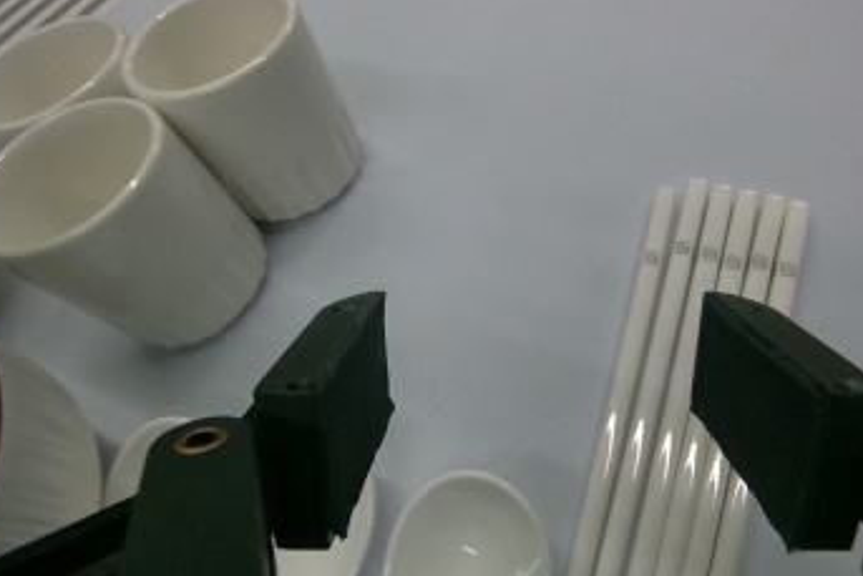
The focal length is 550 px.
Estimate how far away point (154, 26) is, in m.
0.195
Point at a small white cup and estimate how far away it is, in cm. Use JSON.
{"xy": [104, 215], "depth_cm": 14.9}
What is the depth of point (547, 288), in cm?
19.3
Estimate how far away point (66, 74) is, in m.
0.219
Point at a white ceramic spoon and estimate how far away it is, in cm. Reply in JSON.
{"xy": [466, 552], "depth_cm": 15.3}
